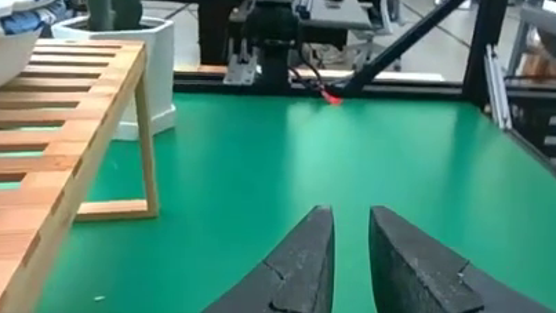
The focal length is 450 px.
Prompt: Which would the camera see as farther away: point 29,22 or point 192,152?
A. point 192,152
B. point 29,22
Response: A

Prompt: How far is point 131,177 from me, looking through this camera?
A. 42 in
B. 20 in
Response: B

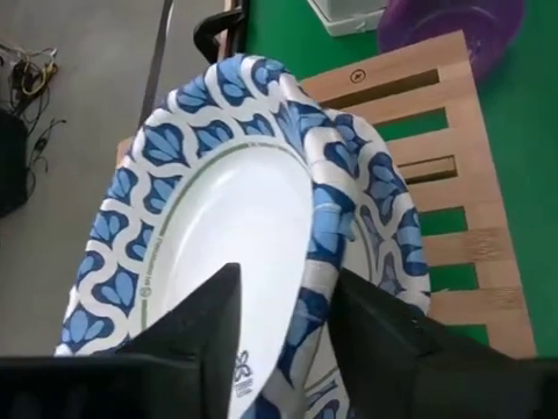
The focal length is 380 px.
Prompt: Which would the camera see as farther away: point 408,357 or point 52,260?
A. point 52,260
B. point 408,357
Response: A

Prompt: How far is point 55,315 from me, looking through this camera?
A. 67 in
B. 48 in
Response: A

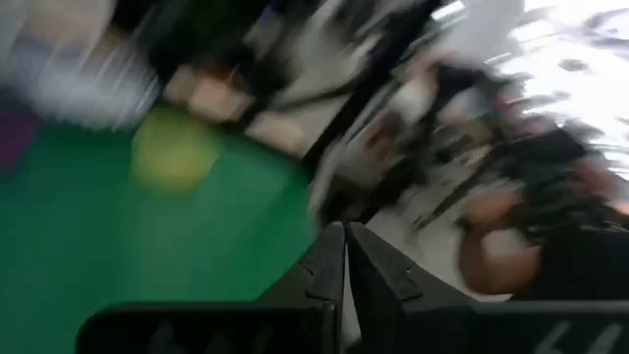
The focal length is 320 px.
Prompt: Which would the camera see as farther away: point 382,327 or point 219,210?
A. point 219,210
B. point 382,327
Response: A

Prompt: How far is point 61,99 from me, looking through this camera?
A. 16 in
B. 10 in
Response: A

